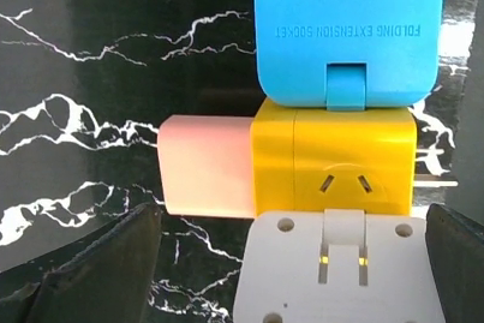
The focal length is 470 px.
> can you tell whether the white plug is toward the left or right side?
right
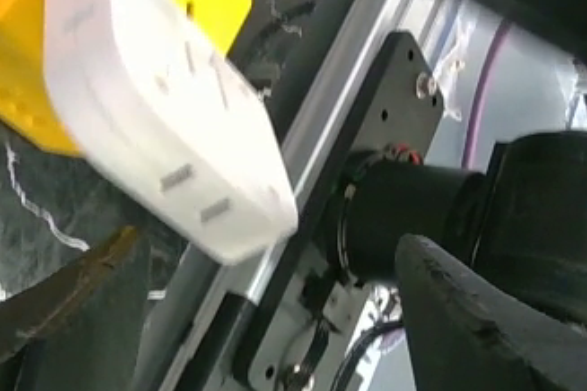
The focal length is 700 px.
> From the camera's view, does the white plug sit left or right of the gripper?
left
